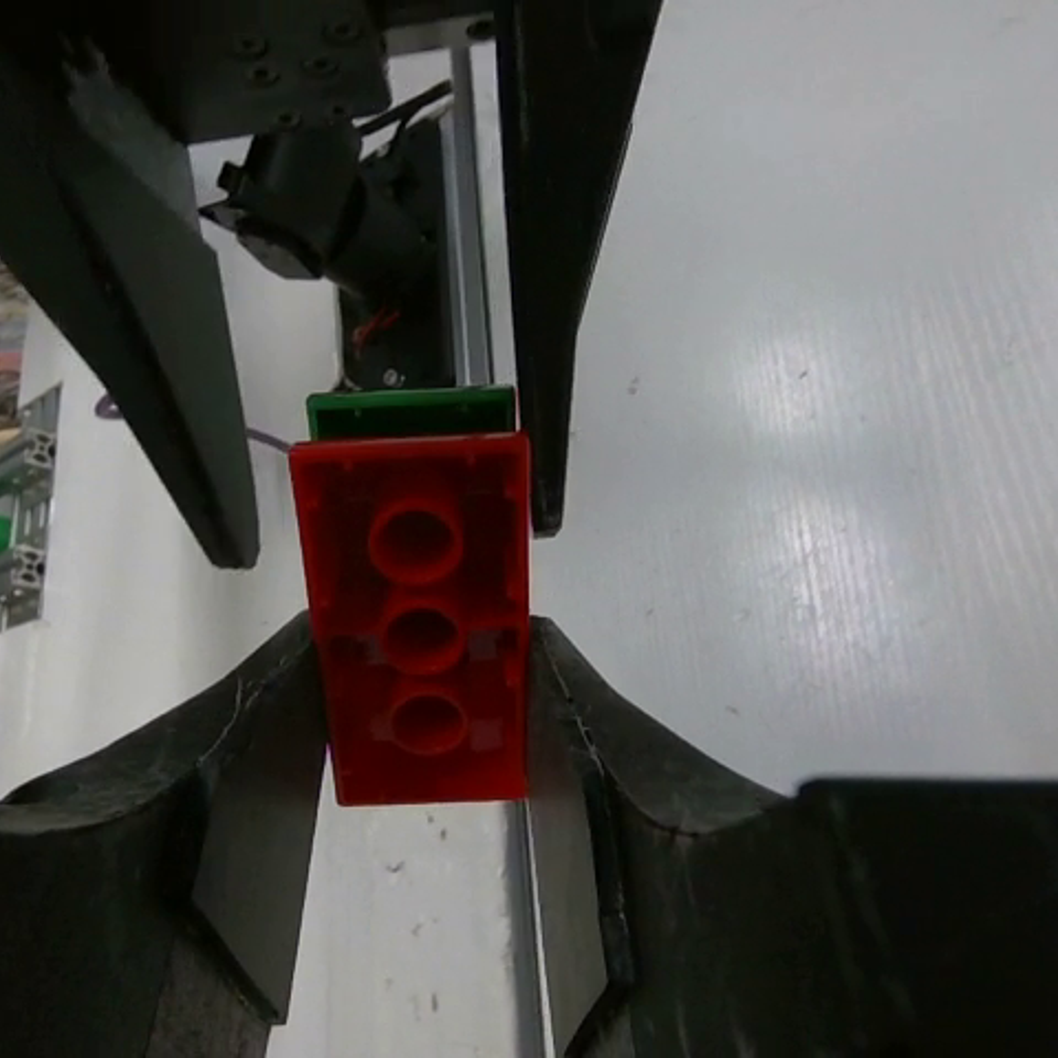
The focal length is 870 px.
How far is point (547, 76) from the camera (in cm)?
9.9
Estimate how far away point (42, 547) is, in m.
0.81
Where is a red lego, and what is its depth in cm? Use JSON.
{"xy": [413, 527], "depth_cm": 12.3}
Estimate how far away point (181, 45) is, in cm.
13.0
